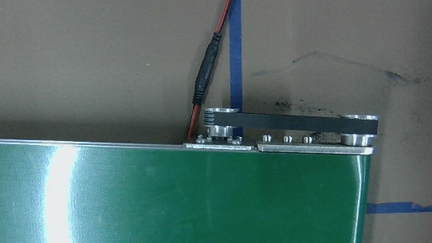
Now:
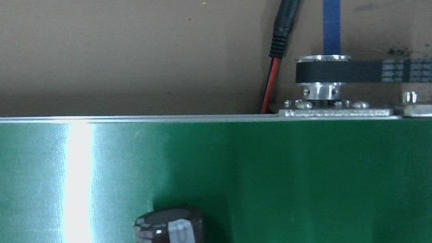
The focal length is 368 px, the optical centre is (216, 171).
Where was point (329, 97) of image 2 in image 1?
[224, 135]
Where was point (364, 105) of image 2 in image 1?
[238, 142]
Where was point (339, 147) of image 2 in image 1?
[221, 168]
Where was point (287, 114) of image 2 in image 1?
[187, 146]
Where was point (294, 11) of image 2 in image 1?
[209, 74]
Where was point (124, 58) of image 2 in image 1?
[91, 99]
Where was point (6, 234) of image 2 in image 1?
[1, 219]
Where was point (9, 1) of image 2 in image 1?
[9, 55]
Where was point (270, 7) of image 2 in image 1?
[194, 69]
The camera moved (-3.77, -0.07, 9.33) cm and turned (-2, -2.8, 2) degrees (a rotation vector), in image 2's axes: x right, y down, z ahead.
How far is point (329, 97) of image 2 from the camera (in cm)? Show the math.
In image 1: (224, 135)
Lens distortion: small
Corrected for the turn = (224, 135) rotated by (2, 2.8, -2) degrees = (241, 121)
Disparity in x = 241 − 329 = -88 px
Pixels from centre = 241 − 216 = 25 px
Depth = (focal length × move right − pixels from centre × move ahead) ÷ disparity = (368 × (-3.77) − 25 × 9.33) ÷ (-88) = (-1387.36 − 233.25) ÷ (-88) = -1620.61 ÷ (-88) = 18.4 cm
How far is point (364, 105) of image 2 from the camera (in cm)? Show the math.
In image 1: (238, 142)
Lens distortion: small
Corrected for the turn = (238, 142) rotated by (2, 2.8, -2) degrees = (255, 128)
Disparity in x = 255 − 364 = -109 px
Pixels from centre = 255 − 216 = 39 px
Depth = (focal length × move right − pixels from centre × move ahead) ÷ disparity = (368 × (-3.77) − 39 × 9.33) ÷ (-109) = (-1387.36 − 363.87) ÷ (-109) = -1751.23 ÷ (-109) = 16.1 cm
